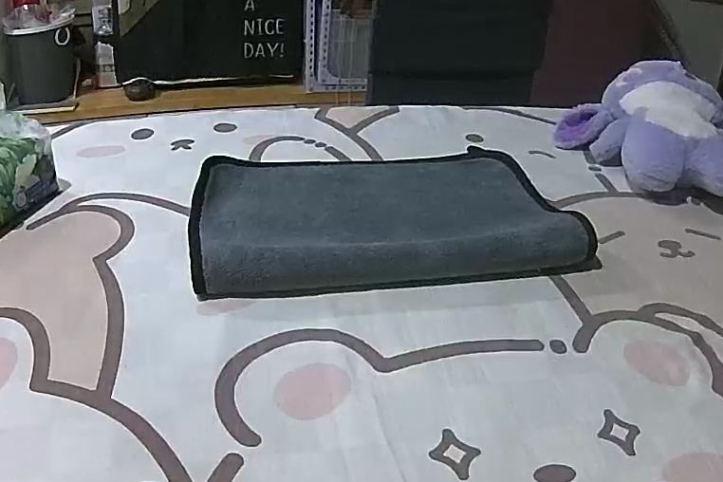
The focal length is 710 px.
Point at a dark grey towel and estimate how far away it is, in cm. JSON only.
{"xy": [269, 227], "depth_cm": 51.5}
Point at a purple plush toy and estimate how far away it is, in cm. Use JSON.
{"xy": [659, 120], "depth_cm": 65.5}
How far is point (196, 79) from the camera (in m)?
2.12
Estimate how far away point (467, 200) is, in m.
0.58
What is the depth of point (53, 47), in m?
1.91
